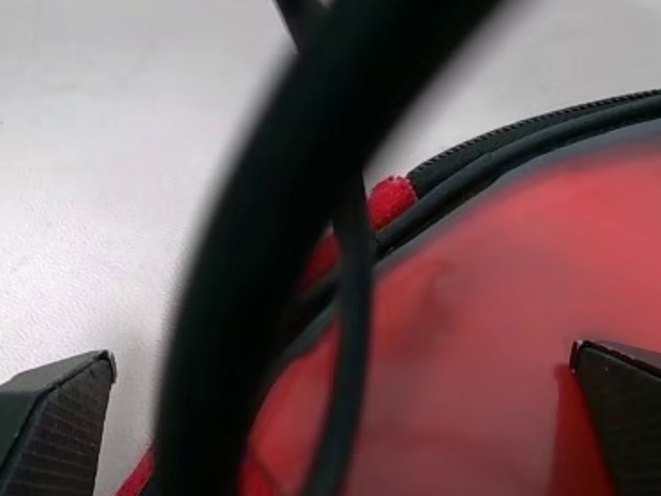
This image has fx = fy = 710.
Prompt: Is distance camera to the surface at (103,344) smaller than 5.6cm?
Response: No

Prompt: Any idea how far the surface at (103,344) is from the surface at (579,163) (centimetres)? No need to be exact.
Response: About 8cm

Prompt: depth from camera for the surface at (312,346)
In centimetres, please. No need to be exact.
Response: About 10cm

